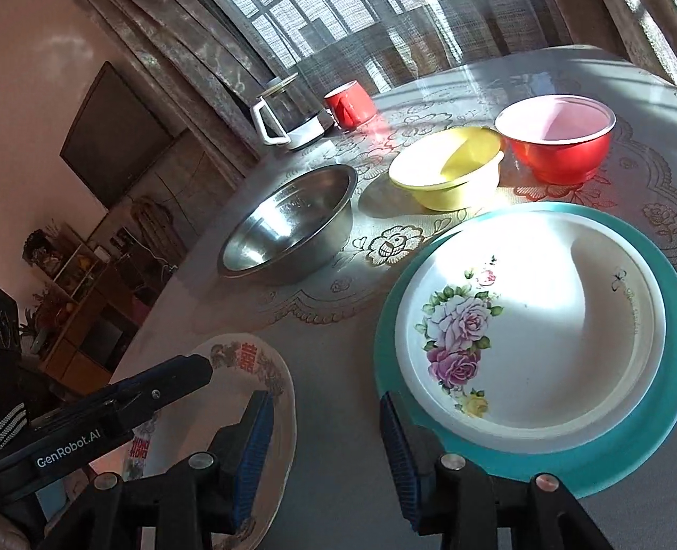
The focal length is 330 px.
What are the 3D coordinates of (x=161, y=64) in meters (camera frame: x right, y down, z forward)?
(-0.692, -0.879, 0.978)

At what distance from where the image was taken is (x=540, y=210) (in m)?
0.18

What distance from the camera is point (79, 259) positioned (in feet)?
7.84

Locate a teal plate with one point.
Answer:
(674, 365)

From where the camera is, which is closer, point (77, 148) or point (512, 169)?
point (512, 169)

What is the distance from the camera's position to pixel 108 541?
37 mm

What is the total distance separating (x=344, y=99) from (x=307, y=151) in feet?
0.50

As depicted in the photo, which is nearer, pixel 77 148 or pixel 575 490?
pixel 575 490

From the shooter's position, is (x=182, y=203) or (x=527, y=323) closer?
(x=527, y=323)

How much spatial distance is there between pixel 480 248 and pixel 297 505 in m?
0.20

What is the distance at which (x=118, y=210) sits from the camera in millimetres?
1895

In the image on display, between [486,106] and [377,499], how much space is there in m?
0.51

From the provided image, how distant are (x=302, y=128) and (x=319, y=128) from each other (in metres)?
0.04

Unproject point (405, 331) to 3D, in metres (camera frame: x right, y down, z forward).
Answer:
(0.037, 0.031, 0.177)

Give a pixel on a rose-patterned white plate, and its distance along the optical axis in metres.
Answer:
[530,328], 0.160 metres

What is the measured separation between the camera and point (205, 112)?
1150 millimetres

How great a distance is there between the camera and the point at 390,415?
10.0cm

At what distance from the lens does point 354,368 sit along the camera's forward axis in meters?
0.22

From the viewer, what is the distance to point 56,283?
2.12m
